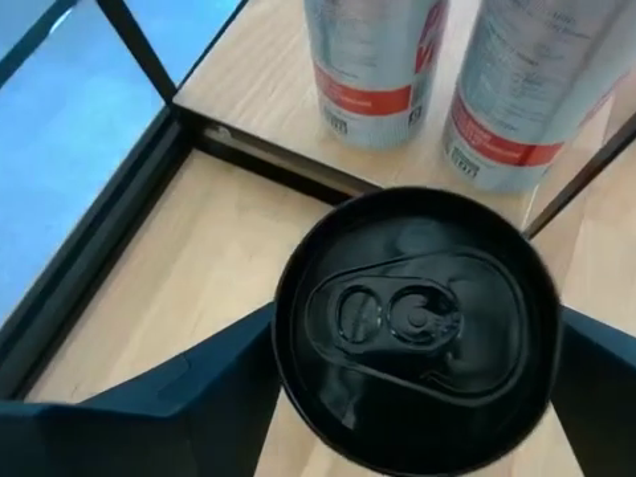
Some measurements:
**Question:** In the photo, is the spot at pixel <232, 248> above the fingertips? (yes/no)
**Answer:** Yes

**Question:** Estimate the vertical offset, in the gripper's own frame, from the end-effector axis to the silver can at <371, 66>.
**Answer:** Up by 6.3 cm

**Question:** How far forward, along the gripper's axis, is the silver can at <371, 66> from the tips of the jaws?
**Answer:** 8.2 cm

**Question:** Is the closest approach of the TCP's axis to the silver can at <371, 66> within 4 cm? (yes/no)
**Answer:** No

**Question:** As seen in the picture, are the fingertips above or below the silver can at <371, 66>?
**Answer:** Below

